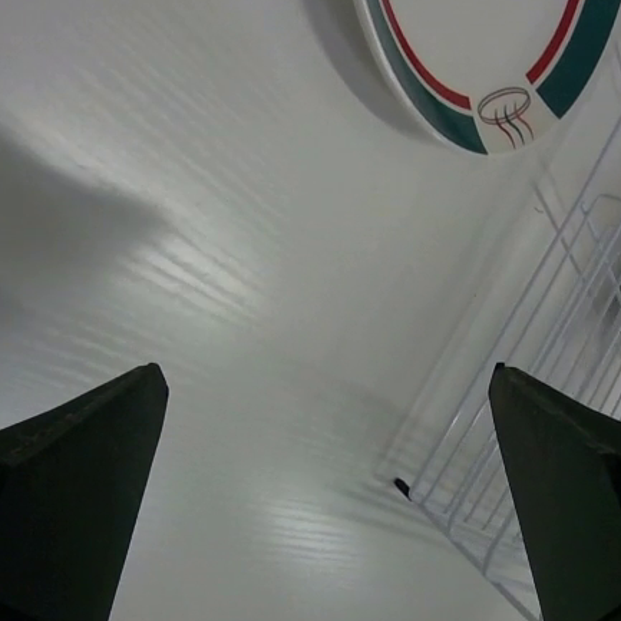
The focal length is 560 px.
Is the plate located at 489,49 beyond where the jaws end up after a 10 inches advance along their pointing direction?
No.
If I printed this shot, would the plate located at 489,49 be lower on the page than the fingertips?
No.
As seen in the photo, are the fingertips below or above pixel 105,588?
The fingertips appear above pixel 105,588 in the photo.
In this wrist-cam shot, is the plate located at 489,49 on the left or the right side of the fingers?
Going by the photo, right.
